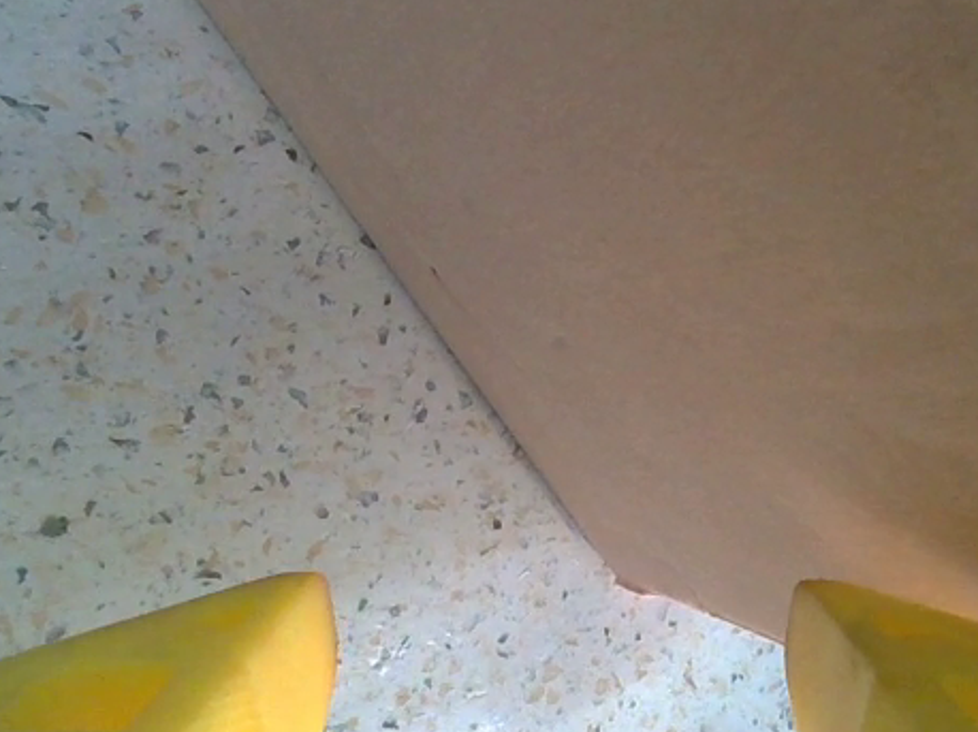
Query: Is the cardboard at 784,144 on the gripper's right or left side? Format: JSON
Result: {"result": "right"}
